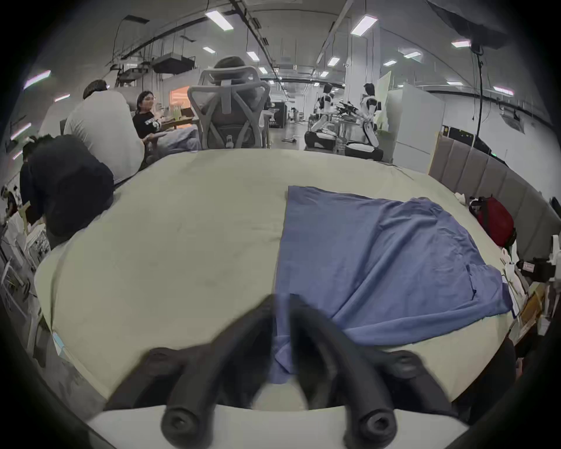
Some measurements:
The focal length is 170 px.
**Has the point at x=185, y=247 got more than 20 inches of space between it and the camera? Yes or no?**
no

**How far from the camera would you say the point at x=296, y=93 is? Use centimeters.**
545.8 centimeters

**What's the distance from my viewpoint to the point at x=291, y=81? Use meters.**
5.174 meters

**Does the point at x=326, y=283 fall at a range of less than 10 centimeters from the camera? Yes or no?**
no

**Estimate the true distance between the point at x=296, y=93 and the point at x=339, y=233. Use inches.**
294.4 inches

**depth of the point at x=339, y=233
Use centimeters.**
32.1 centimeters

